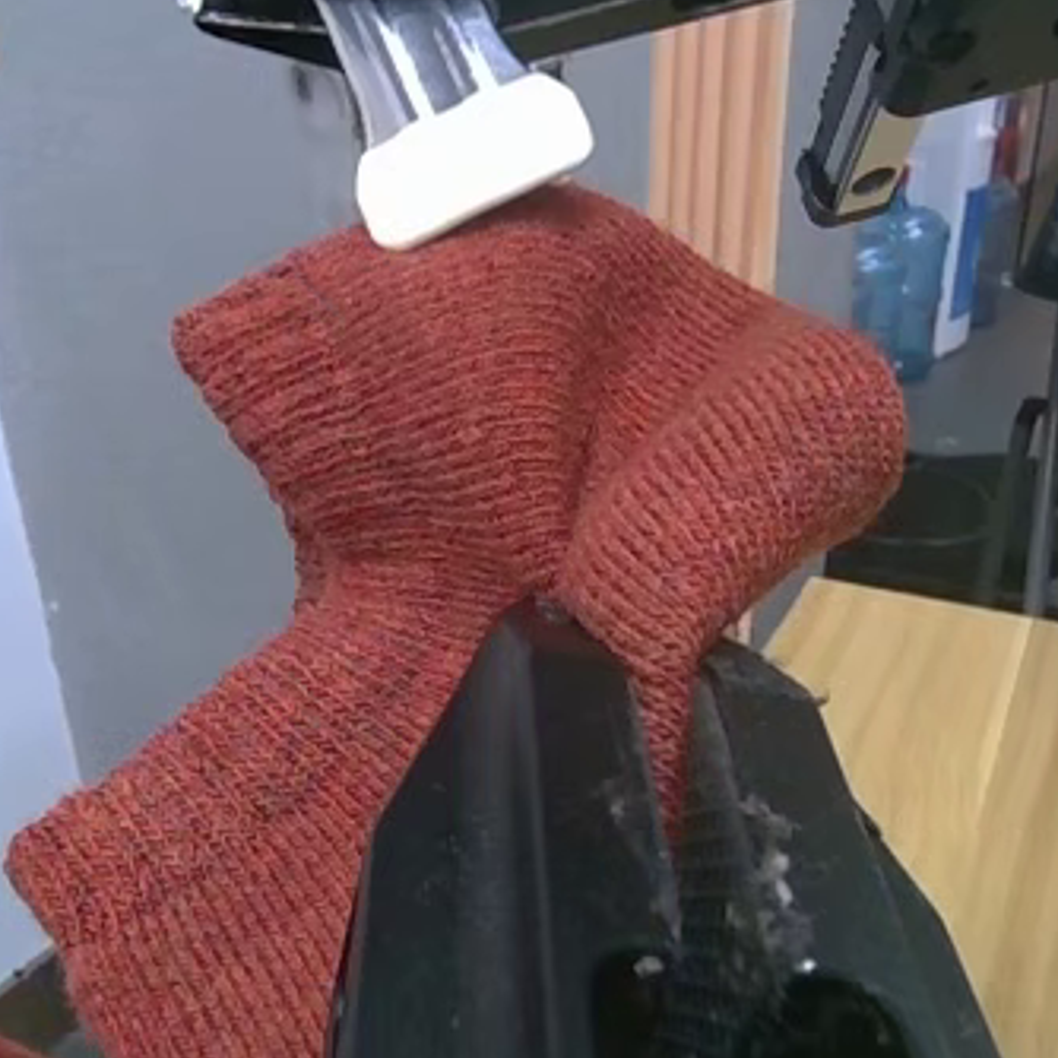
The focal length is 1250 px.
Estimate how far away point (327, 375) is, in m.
0.109
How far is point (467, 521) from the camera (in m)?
0.106
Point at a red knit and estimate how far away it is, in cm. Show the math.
Location: (492, 416)
Edge pixels: (92, 1028), (660, 231)
Apparent size = sqrt((660 - 92)^2 + (1028 - 231)^2) = 979 px
Actual size ≈ 8.5 cm
Distance = focal length * actual size / apparent size = 1250 * 8.5 / 979 = 10.9 cm
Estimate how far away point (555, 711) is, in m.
0.078
